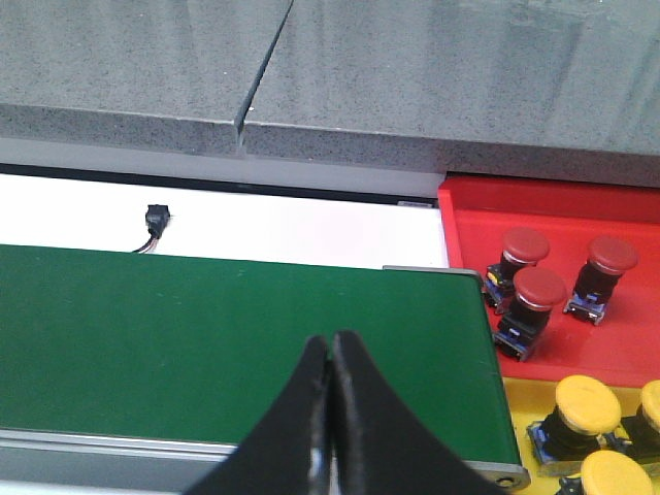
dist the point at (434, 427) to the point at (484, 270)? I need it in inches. 9.0
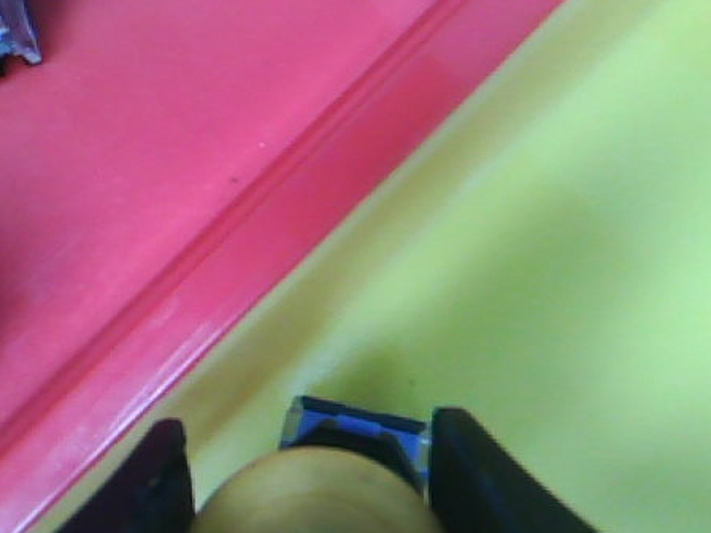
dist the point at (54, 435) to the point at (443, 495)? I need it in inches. 3.1
